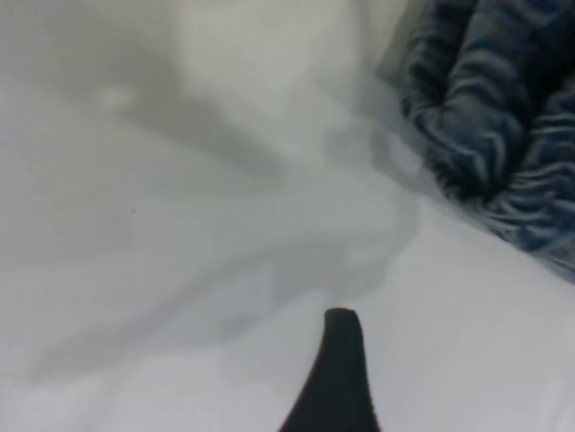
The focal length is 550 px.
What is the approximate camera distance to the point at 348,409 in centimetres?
9.1

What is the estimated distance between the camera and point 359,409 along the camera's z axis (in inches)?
3.58

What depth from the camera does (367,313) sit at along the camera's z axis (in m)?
0.275

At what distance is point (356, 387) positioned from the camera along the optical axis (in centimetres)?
9.7

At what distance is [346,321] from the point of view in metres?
0.122

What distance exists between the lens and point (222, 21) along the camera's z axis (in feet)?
0.734

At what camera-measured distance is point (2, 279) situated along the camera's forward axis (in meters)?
0.215
